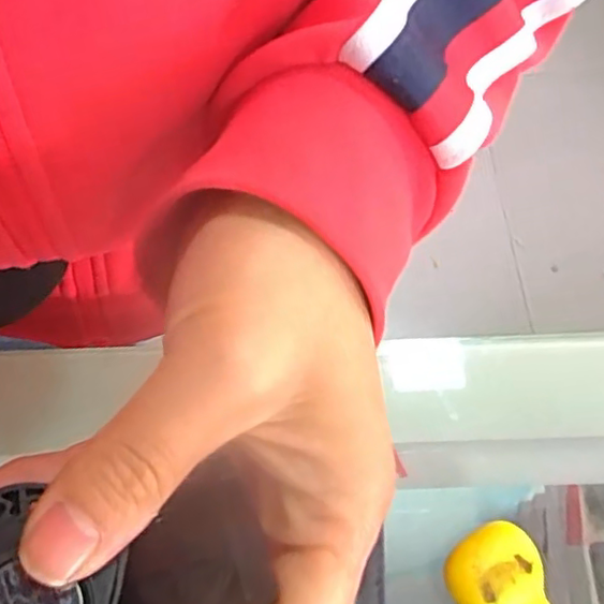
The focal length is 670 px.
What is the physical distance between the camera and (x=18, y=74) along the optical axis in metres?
0.14

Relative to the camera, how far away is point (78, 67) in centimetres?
14.6

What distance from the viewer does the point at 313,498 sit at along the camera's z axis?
13.6 cm

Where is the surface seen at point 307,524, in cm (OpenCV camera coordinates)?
(0.0, 4.5, 13.6)

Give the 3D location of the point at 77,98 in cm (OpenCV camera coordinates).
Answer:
(-5.4, -4.8, 15.3)

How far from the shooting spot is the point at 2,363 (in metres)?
0.29

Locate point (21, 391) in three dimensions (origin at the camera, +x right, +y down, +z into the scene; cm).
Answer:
(-12.6, 3.9, 28.6)

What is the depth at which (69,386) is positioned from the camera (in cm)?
29.3

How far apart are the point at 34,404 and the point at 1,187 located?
0.498 feet

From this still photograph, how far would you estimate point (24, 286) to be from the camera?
0.927 feet

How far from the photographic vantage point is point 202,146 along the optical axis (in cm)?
19.0

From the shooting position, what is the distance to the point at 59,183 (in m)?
0.17

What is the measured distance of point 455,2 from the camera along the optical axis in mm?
183

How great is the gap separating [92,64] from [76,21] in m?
0.01
